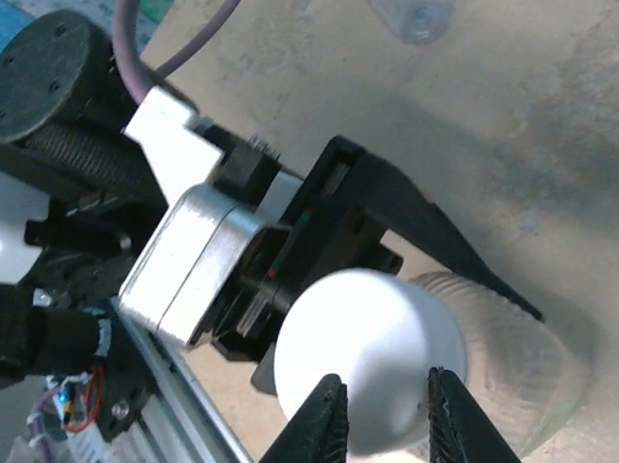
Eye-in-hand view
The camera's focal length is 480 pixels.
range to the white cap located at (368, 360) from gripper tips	0.9 centimeters
